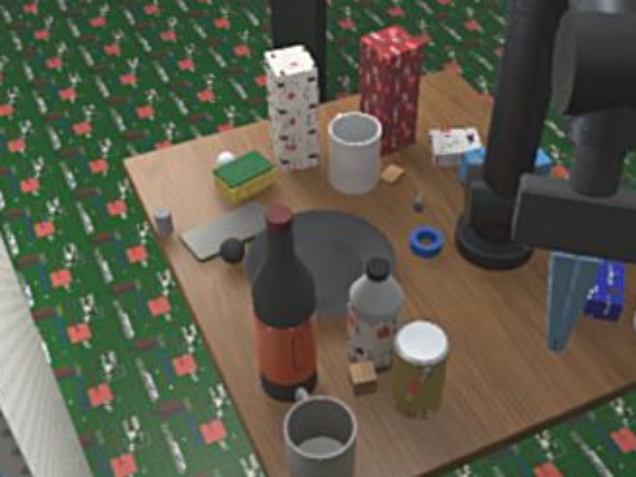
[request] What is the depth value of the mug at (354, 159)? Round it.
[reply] 4 ft
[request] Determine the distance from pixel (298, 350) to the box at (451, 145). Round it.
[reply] 2 ft
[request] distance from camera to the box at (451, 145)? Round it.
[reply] 5 ft
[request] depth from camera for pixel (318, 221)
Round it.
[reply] 4 ft
